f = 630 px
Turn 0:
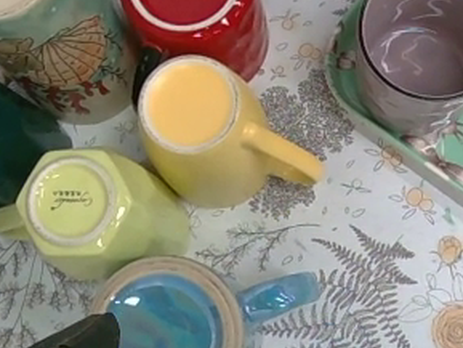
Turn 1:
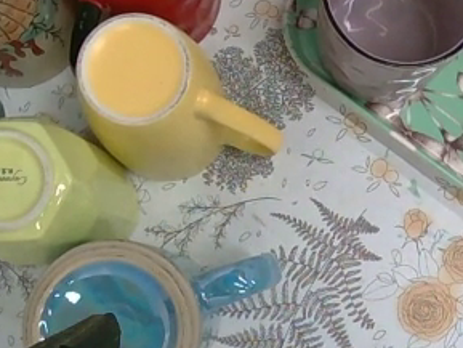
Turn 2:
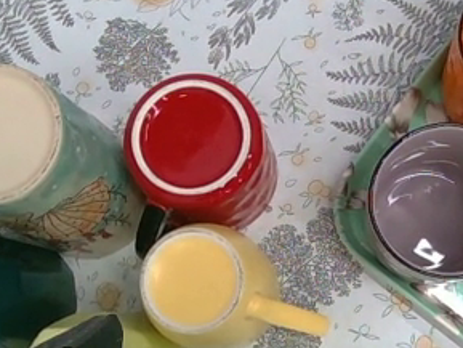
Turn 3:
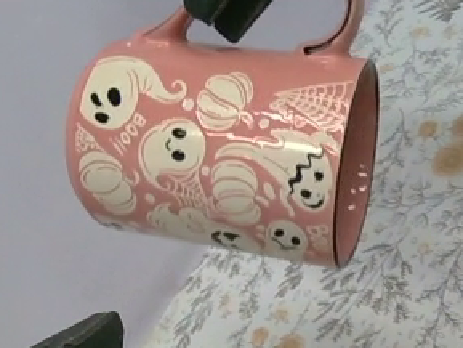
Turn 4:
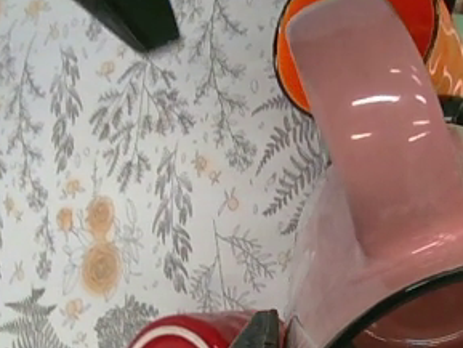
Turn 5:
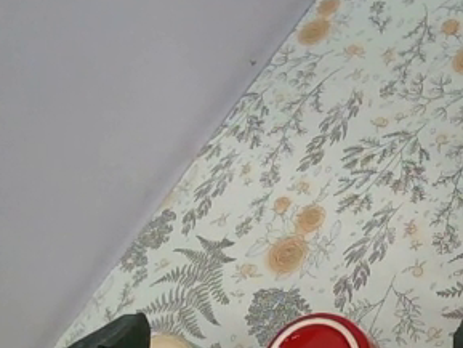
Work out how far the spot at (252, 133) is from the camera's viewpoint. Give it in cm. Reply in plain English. Measured from the camera, the spot at (252, 133) is 69.2 cm away.
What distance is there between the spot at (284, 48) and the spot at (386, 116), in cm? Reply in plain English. The distance separating the spot at (284, 48) and the spot at (386, 116) is roughly 18.5 cm.
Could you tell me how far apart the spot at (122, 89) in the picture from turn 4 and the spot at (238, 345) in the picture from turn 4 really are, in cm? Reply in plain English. The spot at (238, 345) in the picture from turn 4 lies at a distance from the spot at (122, 89) in the picture from turn 4 of about 41.8 cm.
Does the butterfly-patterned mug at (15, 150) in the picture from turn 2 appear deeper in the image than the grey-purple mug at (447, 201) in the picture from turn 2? no
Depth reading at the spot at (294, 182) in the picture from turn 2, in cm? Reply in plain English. The range from the camera to the spot at (294, 182) in the picture from turn 2 is 44.5 cm.
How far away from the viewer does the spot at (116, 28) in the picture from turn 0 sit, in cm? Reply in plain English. The depth of the spot at (116, 28) in the picture from turn 0 is 41.4 cm.
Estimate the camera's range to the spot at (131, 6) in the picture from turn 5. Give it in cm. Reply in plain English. From where the picture was taken, the spot at (131, 6) in the picture from turn 5 is about 62.8 cm away.
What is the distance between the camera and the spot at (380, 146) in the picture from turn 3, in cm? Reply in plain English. The picture puts the spot at (380, 146) in the picture from turn 3 at a depth of 61.5 cm.
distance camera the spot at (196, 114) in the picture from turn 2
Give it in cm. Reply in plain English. Seen from the camera, the spot at (196, 114) in the picture from turn 2 lies at a depth of 37.5 cm.
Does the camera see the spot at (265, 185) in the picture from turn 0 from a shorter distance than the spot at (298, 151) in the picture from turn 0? no
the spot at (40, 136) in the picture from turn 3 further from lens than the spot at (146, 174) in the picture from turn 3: yes
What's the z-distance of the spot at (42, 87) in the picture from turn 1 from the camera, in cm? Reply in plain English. The estimated depth of the spot at (42, 87) in the picture from turn 1 from the camera is 43.2 cm.
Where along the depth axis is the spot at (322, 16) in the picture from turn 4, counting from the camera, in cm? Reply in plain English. The spot at (322, 16) in the picture from turn 4 appears at a camera distance of 11.0 cm.
